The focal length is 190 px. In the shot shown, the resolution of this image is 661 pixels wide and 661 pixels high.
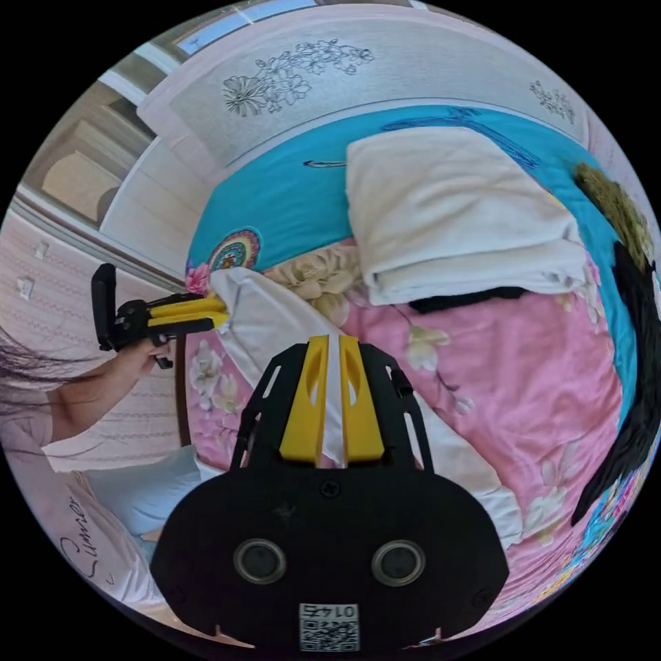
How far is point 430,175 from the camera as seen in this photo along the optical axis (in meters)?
0.145

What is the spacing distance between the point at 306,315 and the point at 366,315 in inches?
3.27

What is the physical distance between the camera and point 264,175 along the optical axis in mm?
399

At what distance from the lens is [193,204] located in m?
0.657

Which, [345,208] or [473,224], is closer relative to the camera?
[473,224]

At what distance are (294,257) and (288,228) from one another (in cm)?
7.7

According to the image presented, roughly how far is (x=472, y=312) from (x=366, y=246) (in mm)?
150

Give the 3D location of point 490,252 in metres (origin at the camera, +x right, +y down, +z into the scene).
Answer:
(0.131, -0.069, 0.118)

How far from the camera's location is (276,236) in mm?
334

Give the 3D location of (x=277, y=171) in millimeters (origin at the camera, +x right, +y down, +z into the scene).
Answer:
(-143, -433, 386)

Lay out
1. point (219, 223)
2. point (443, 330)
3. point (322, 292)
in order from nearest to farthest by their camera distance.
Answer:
point (443, 330)
point (322, 292)
point (219, 223)

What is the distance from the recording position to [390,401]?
7.5 centimetres

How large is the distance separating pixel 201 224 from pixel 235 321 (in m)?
0.411

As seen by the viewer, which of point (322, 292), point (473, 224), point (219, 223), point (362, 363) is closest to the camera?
point (362, 363)

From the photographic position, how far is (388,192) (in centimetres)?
16.5

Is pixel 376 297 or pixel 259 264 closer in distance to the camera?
pixel 376 297

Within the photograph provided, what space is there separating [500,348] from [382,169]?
258 mm

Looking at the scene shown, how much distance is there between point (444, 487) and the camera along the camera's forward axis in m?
0.041

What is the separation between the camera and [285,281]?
0.962 ft

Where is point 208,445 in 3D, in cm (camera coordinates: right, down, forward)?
(-23.2, 20.6, 28.5)

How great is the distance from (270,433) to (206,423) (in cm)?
33.6

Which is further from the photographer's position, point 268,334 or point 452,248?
point 268,334

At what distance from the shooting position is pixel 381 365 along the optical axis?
93 mm
